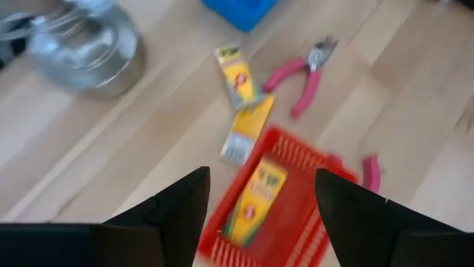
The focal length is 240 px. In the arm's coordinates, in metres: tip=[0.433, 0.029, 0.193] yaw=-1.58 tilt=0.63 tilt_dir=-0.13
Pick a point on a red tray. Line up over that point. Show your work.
Red tray: pixel (290, 242)
Where the gripper would land: (236, 192)
Gap right in the image: about 0.068 m
Gap up in the image: about -0.056 m
Image right, in the arm's axes = (cos(yaw), sin(yaw)) = (cos(-1.58), sin(-1.58)) = (-0.009, -1.000)
Image up, in the arm's axes = (-sin(yaw), cos(yaw)) = (1.000, -0.009)
Move = gap right * image right + gap up * image up = 0.068 * (-0.009, -1.000) + (-0.056) * (1.000, -0.009) = (-0.057, -0.067) m
Target = tip + move = (0.433, 0.029) + (-0.057, -0.067) = (0.376, -0.038) m
Length of the move = sqrt((-0.057)^2 + (-0.067)^2) = 0.088 m
Lined up to begin with (within 0.02 m)? 0.088 >= 0.02, so no
